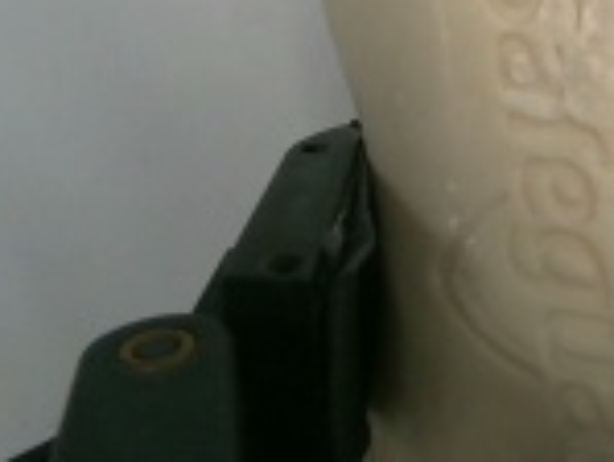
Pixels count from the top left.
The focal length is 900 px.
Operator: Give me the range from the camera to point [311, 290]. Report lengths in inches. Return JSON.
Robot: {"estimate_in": 2.8}
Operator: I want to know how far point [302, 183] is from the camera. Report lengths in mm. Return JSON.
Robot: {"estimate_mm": 88}
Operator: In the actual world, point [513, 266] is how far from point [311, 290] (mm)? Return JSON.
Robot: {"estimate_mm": 19}
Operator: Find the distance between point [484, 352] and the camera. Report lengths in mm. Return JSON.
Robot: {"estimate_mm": 80}
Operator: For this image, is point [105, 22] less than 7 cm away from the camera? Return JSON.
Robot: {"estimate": false}
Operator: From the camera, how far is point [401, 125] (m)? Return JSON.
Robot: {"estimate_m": 0.083}
